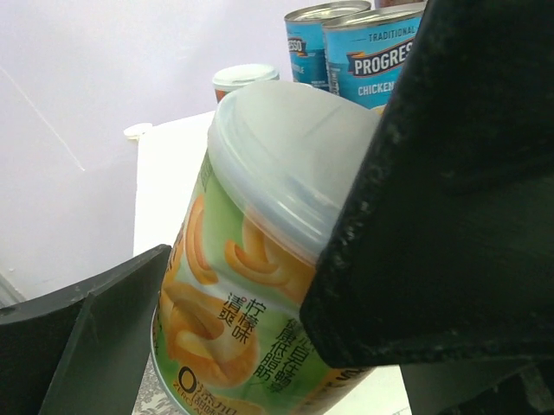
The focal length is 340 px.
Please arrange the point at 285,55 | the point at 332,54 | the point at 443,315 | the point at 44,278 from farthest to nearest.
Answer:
the point at 44,278, the point at 285,55, the point at 332,54, the point at 443,315

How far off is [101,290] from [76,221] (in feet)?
1.951

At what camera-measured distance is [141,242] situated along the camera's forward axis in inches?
8.96

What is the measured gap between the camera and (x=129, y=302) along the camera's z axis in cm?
11.1

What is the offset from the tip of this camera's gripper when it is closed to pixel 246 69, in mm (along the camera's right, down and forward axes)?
(-30, -166, 196)

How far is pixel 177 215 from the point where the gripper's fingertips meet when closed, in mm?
130

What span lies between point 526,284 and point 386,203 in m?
0.020

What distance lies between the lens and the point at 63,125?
0.511m

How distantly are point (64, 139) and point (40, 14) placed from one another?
6.71 inches

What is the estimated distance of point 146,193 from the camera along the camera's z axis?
11.29 inches

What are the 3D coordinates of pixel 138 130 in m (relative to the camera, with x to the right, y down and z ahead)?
(-0.178, -0.104, 0.423)

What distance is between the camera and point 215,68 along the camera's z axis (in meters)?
0.537

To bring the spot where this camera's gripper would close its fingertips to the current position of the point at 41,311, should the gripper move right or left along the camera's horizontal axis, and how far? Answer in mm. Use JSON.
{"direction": "left", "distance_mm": 51}

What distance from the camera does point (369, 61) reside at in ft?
0.769

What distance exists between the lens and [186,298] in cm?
8.2

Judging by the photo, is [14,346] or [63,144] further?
[63,144]

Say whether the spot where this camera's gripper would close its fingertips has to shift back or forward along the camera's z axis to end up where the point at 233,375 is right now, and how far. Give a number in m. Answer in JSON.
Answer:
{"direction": "back", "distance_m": 0.069}

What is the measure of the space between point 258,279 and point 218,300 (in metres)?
0.015

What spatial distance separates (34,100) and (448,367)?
23.56 inches

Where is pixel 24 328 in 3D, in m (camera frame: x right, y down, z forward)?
(-0.051, 0.023, 0.066)

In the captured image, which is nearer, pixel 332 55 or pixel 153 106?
pixel 332 55

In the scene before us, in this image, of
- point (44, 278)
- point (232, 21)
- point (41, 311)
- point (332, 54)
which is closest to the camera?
point (41, 311)

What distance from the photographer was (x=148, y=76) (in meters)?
0.513

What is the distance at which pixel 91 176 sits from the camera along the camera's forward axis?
1.854 ft

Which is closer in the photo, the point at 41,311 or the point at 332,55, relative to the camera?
the point at 41,311

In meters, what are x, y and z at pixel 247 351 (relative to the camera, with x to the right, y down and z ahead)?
(-0.007, 0.031, 0.075)

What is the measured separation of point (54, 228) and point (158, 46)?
367 millimetres
